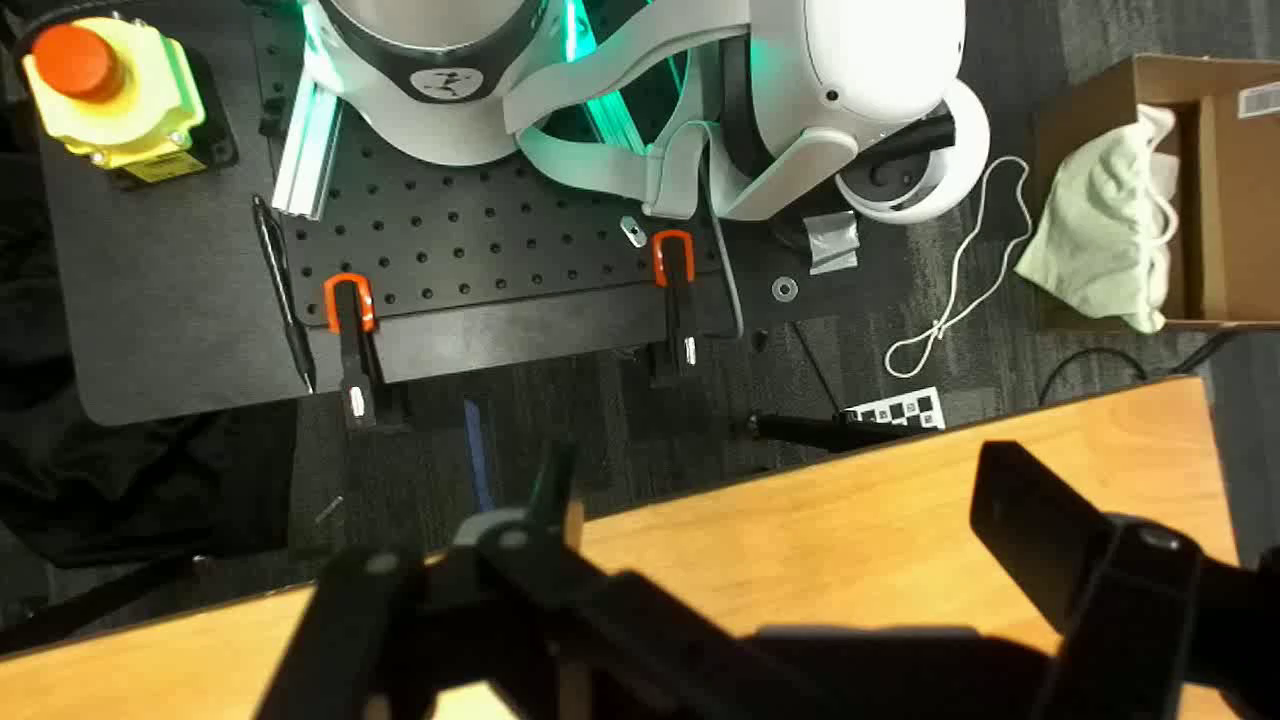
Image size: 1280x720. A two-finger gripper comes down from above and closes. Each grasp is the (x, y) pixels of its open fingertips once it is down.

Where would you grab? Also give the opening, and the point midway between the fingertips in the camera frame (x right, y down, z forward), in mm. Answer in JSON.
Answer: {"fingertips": [[651, 304], [707, 298]], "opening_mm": 43, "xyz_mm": [27, -46, 541]}

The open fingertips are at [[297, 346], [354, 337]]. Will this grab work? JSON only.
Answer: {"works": false, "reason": "finger_hits_object"}

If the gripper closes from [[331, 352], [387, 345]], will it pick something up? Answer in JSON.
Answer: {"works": true}

